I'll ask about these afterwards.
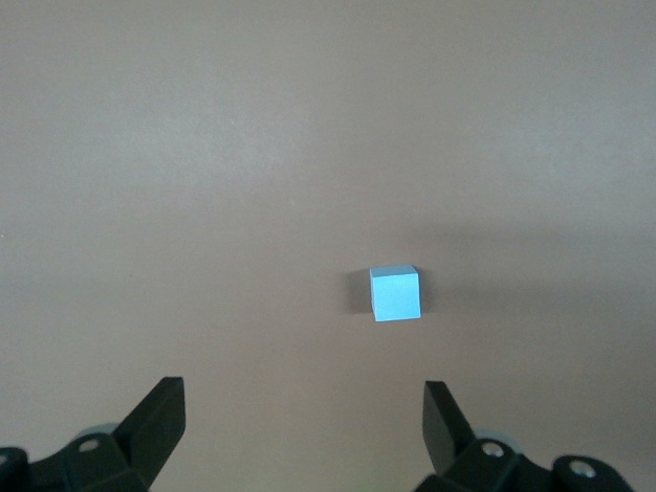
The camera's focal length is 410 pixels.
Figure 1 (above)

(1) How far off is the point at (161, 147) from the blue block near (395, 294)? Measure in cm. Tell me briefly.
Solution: Just about 39.2 cm.
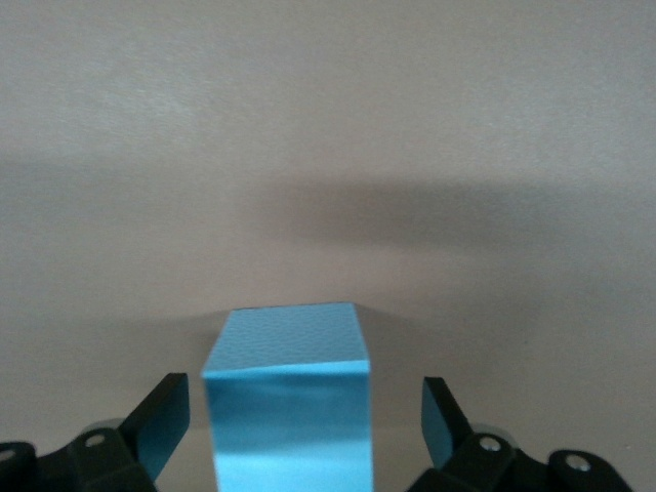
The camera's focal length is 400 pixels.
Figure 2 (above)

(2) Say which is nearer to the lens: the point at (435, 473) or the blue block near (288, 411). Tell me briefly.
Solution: Pretty sure it's the point at (435, 473).
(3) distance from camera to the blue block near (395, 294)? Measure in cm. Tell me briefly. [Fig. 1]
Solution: Roughly 54.1 cm.
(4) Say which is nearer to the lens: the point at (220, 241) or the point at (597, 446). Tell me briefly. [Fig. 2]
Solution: It's the point at (220, 241).
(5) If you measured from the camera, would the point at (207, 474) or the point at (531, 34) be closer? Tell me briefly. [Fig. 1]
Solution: Closer: the point at (531, 34)
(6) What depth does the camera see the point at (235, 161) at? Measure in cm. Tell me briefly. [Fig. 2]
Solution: 18.4 cm or so.
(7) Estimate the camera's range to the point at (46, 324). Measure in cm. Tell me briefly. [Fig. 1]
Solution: 62.9 cm from the camera.
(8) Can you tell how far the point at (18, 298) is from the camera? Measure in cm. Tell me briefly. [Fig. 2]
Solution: The point at (18, 298) sits about 19.1 cm away.
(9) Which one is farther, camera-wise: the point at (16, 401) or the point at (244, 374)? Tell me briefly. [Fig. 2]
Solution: The point at (16, 401) is the farther one.
